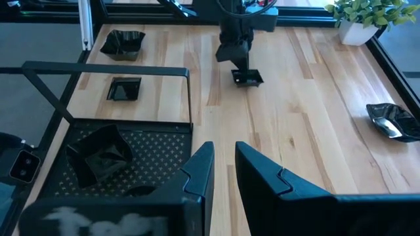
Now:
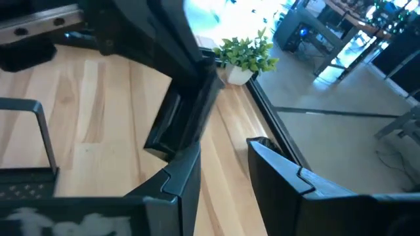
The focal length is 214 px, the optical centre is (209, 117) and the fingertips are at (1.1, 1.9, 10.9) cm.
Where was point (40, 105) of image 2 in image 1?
[188, 71]
